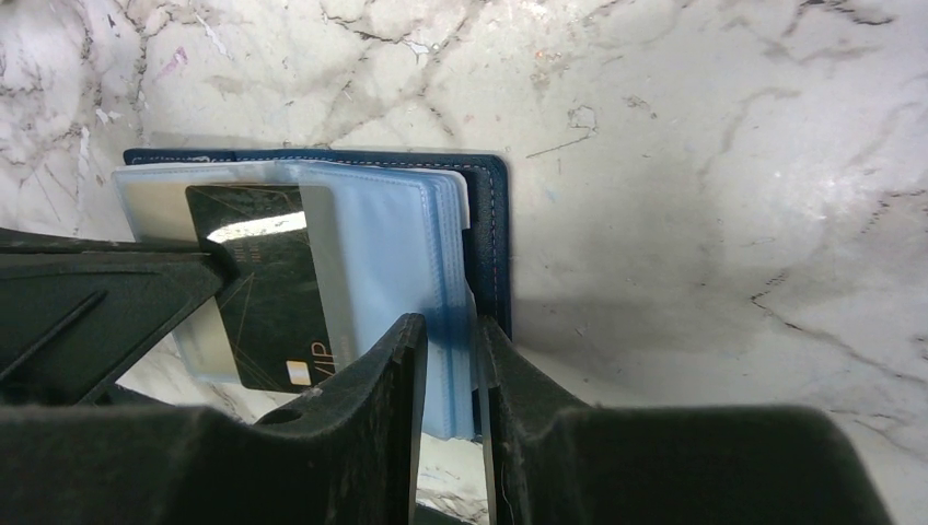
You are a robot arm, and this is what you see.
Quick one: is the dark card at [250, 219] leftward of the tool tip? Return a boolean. True
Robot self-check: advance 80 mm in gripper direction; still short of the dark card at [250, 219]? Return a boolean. False
